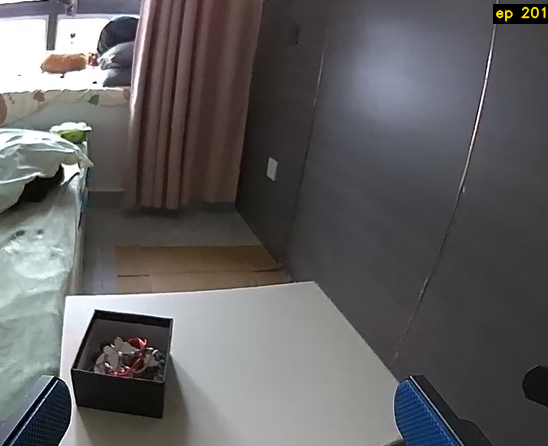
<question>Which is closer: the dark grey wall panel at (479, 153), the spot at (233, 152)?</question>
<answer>That would be the dark grey wall panel at (479, 153).</answer>
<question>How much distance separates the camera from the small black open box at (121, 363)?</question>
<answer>Somewhere near 40.3 cm.</answer>
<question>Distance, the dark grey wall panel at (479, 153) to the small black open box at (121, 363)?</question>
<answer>The distance is about 78.1 cm.</answer>
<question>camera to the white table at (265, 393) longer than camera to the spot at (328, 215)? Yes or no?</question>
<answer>No.</answer>
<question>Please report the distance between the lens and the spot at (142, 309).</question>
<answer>Close to 55.6 cm.</answer>
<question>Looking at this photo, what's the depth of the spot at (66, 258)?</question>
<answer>68.0 cm, roughly.</answer>
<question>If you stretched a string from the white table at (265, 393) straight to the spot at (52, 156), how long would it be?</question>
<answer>Around 83.8 cm, point to point.</answer>
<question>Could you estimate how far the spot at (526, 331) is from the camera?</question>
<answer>Somewhere near 62.4 cm.</answer>
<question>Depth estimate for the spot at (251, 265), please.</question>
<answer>Somewhere near 165.8 cm.</answer>
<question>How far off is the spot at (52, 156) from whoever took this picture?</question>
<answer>90.9 cm.</answer>
